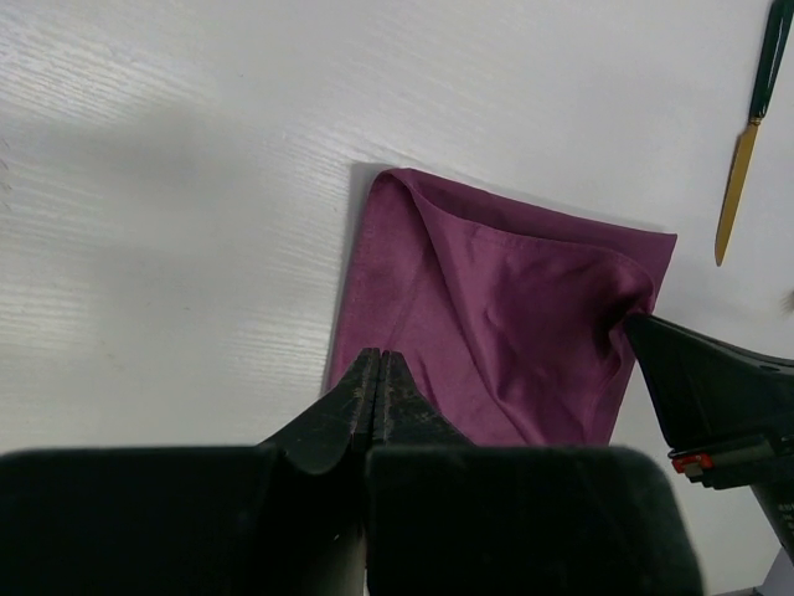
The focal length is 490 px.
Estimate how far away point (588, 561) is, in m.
0.029
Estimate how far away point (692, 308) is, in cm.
40.6
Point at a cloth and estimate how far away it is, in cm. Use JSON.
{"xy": [503, 297], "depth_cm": 30.5}
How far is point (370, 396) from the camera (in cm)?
10.2
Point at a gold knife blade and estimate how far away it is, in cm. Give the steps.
Pixel: (742, 154)
Opposite edges: (715, 258), (751, 121)
Size in pixels = √((751 − 715)² + (258 − 121)²) = 142 px
True size ≈ 10.6 cm
Distance from the camera = focal length × true size / size in pixels = 490 × 10.6 / 142 = 36.6 cm
